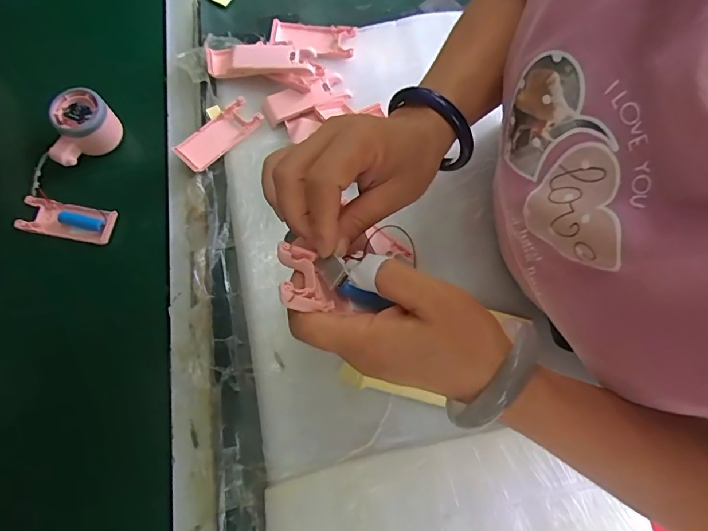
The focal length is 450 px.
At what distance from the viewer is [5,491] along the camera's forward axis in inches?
18.06

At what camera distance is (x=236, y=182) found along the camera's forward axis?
1.685 feet

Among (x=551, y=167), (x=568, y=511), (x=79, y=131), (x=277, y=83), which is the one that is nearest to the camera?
(x=551, y=167)

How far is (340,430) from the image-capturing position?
0.447 meters

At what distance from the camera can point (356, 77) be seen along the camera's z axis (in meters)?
0.559

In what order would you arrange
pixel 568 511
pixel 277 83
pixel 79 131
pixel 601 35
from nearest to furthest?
pixel 601 35 < pixel 568 511 < pixel 79 131 < pixel 277 83

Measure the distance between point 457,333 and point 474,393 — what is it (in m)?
0.036

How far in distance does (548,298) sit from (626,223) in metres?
0.087

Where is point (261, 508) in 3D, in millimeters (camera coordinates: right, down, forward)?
(-87, 228, 423)

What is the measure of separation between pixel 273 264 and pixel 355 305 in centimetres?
23.4

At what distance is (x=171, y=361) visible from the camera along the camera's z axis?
1.518 feet

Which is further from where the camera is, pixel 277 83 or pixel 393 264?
pixel 277 83

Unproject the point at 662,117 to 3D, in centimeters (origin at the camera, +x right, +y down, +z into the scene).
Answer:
(14.5, -6.9, 21.2)

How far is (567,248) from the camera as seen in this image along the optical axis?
27.0cm

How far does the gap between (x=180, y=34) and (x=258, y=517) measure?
575 millimetres

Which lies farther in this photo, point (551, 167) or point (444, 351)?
point (551, 167)

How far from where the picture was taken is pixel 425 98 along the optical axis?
1.022ft

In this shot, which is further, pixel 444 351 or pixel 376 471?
pixel 376 471

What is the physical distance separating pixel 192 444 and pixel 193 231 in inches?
8.72

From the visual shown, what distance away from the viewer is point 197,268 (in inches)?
19.15

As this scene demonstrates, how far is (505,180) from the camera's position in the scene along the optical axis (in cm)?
31.2

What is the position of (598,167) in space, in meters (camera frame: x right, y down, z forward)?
(0.138, -0.055, 0.256)

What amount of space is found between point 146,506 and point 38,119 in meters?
0.565
